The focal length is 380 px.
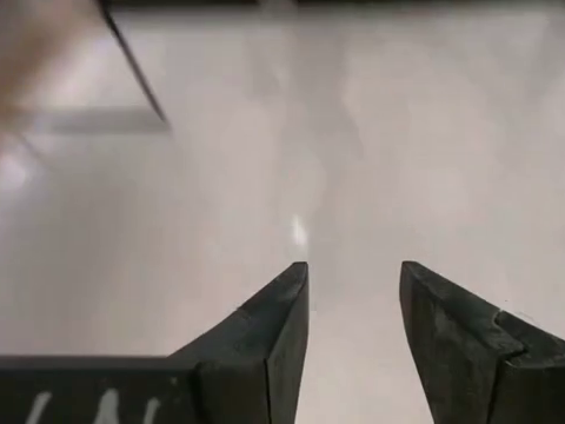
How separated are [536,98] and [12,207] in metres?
0.595

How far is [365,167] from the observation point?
38.8 centimetres

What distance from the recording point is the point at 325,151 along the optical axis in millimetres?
412

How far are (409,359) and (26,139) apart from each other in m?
0.517

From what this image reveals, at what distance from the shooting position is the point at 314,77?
49.8cm

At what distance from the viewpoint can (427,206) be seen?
0.346 meters

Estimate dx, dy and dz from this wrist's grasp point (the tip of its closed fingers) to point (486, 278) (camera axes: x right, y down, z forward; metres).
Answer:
(0.145, 0.034, 0.186)

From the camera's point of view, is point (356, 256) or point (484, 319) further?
point (356, 256)

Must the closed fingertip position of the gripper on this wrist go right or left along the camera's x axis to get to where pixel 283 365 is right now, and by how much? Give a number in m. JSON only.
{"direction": "left", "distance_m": 0.021}

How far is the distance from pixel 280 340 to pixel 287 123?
1.324 feet

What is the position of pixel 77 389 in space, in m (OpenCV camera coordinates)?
(-0.019, 0.016, 0.037)

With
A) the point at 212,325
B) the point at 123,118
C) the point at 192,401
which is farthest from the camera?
the point at 123,118

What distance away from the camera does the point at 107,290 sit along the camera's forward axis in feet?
1.154

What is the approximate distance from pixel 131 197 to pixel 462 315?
1.316 feet

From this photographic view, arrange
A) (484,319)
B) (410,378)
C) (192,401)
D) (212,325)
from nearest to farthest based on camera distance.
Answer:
(192,401)
(484,319)
(410,378)
(212,325)

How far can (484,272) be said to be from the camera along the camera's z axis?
0.297 meters

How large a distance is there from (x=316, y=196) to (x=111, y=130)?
0.284 meters

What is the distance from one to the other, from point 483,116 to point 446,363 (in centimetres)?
41.2

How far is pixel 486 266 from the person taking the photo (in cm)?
30.0

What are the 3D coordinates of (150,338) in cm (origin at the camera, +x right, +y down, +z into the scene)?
(-10.5, 10.2, 31.6)

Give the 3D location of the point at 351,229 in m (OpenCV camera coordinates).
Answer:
(0.063, 0.016, 0.344)

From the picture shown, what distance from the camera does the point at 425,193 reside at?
35.6 cm

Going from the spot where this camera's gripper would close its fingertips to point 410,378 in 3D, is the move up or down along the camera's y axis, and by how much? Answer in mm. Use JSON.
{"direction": "down", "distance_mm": 98}

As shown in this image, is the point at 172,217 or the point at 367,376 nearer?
the point at 367,376

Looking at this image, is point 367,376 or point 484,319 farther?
point 367,376

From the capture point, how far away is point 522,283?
28.6 centimetres

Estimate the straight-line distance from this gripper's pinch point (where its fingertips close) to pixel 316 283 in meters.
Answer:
0.214
